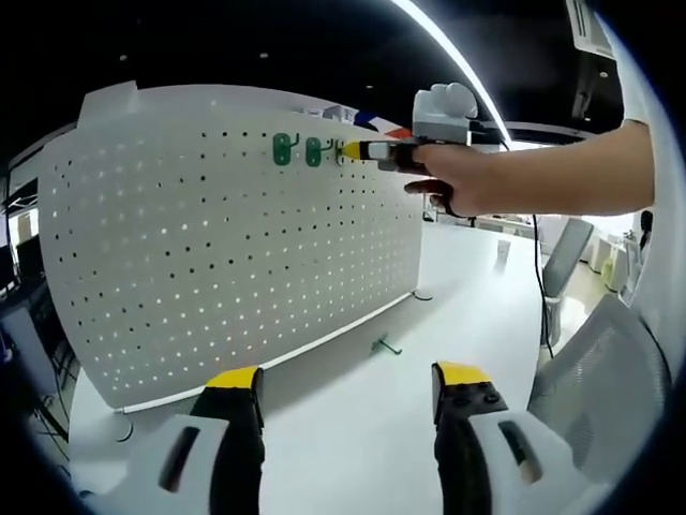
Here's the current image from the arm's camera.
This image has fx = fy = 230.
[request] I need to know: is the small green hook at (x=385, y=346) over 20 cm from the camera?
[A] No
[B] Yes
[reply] B
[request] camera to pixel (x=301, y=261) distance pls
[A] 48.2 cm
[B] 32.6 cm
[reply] B
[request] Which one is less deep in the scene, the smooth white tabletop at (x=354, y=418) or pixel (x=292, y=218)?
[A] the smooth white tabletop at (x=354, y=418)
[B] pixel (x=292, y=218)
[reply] A
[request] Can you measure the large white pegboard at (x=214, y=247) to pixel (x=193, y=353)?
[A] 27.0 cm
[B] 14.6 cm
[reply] B
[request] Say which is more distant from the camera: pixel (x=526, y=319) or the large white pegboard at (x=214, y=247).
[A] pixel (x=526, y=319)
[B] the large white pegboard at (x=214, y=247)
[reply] A
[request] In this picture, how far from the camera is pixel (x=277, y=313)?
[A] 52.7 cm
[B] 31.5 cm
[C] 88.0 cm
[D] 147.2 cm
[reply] B
